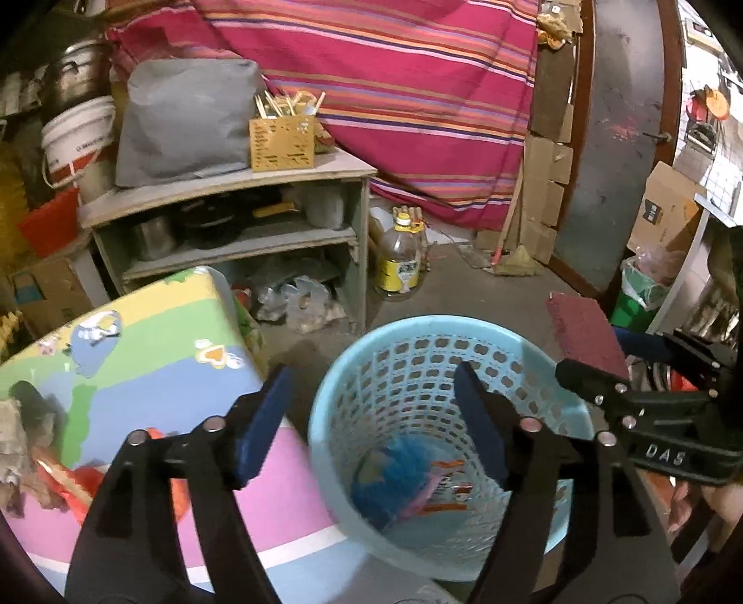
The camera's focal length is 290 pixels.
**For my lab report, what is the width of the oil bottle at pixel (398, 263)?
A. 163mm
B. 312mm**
A

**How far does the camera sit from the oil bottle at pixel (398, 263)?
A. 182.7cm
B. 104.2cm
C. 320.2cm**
B

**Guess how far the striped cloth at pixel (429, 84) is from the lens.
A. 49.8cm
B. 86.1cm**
B

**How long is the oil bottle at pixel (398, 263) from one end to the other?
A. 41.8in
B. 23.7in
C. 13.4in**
C

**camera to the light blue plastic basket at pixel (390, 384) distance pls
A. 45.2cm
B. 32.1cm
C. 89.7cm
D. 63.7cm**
B

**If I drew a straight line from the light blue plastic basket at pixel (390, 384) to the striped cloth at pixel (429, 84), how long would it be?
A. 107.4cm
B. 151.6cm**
A

